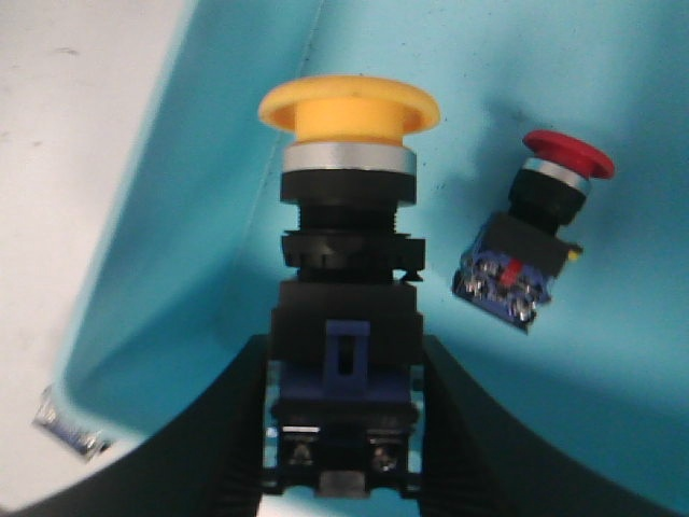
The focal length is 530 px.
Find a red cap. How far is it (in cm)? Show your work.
Location: (551, 145)
Endpoints: (527, 135), (614, 172)
Span in pixels = √((614 - 527)² + (172 - 135)²) = 95 px
Actual span ≈ 3.8 cm
Distance from the camera = focal length · actual span / span in pixels = 530 · 3.8 / 95 = 21.2 cm
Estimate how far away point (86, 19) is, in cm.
29.3
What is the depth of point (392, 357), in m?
0.099
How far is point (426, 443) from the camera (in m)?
0.081
